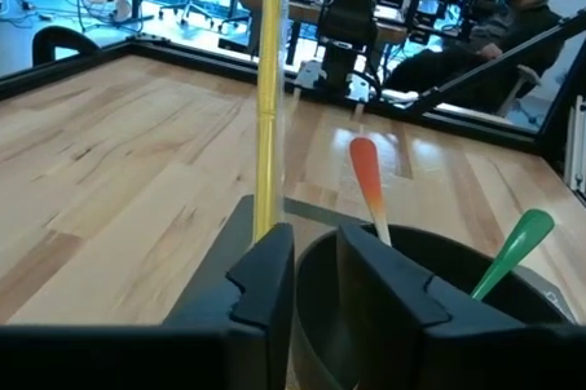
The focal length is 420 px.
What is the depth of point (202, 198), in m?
0.388
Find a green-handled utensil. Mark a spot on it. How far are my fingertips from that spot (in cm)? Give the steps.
Where the fingertips would meet: pixel (318, 245), depth ≈ 11.0 cm
Green-handled utensil: pixel (537, 224), depth ≈ 24.8 cm
Ahead = object depth - fingertip depth = 24.8 - 11.0 = 13.8 cm
Right of the fingertips ≈ 14.4 cm
Down from the fingertips ≈ 1.2 cm
Straight-line distance = sqrt(ahead^2 + right^2 + down^2) = sqrt(13.8^2 + 14.4^2 + 1.2^2) = 20.0 cm
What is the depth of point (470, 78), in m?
0.654
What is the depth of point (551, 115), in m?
0.654
